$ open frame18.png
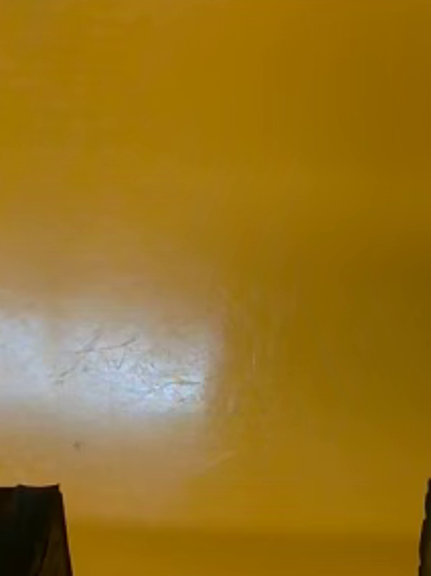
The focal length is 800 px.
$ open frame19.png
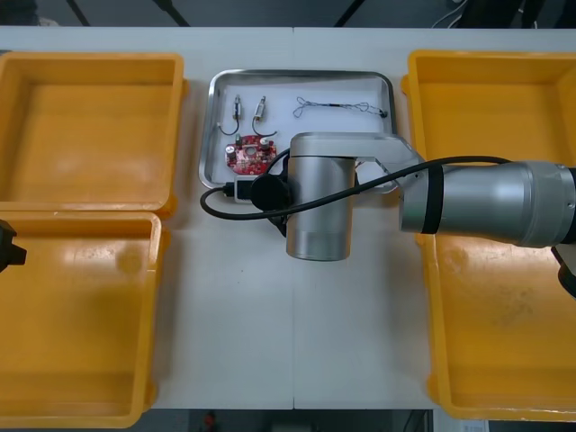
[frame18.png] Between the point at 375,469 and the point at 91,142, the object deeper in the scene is the point at 375,469.
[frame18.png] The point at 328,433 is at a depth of 28.8 cm.
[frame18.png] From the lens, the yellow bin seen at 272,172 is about 23.9 cm away.
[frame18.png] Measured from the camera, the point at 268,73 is 22.3 cm away.
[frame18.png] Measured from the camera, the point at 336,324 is 26.5 cm away.
